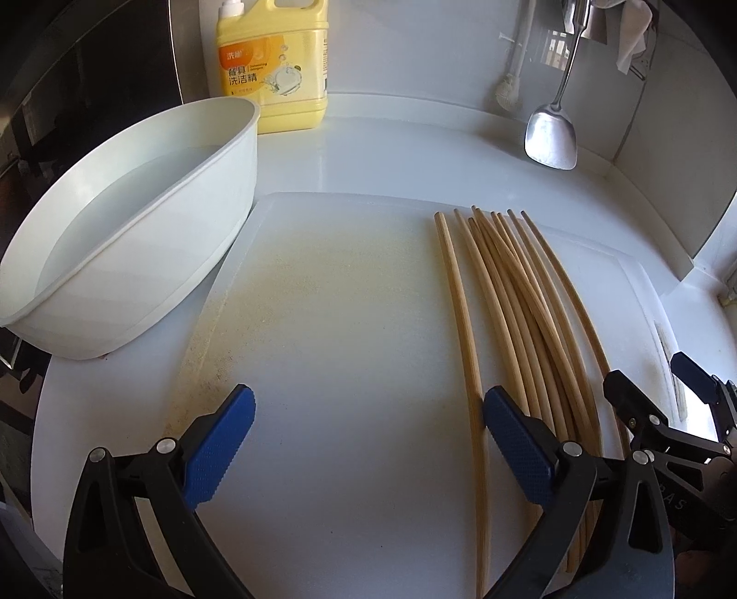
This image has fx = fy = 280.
how far away is the spot at pixel (x=214, y=340) from the camera in this shot
Answer in centimetres. No need to be exact.

Estimated at 13 centimetres.

What's the length of the vector from the spot at pixel (x=447, y=298) to the spot at pixel (x=198, y=333)? Answer in centimetres. No need to be exact.

I get 14 centimetres.

I want to know how far the spot at pixel (x=277, y=490) is from the spot at pixel (x=551, y=174). Answer in centimetres. No need to be exact.

Close to 44 centimetres.

Tell me the distance between the camera and the spot at pixel (x=218, y=132). Answer in centimetres. No need to be exact.

Estimated at 22 centimetres.

Which has the larger distance to the camera, the spot at pixel (x=277, y=490) or the spot at pixel (x=555, y=169)?

The spot at pixel (x=555, y=169), I'd say.

From where this photo was taken, how far away is the spot at pixel (x=198, y=333)? Answer in centimetres. No need to be exact.

Looks like 13 centimetres.

